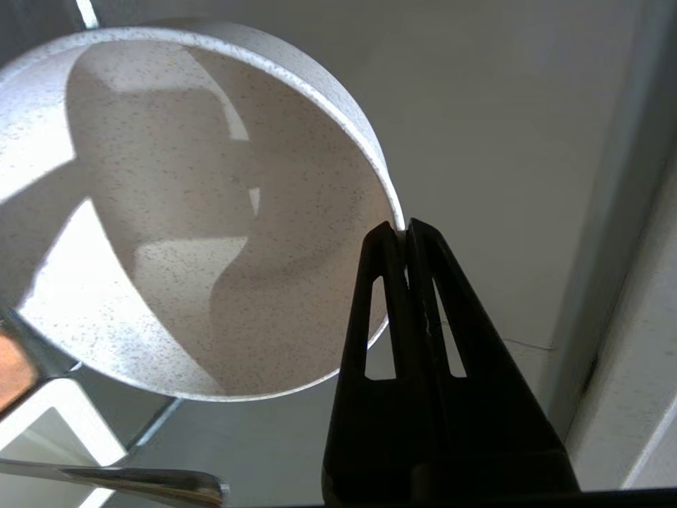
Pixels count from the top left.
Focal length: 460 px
Point column 264, row 221 sits 169 millimeters from the camera.
In this image, the depth of point column 508, row 234 is roughly 262 millimeters.
The distance between the camera and the cream-white bowl located at column 149, row 212 comes out to 165 millimeters.
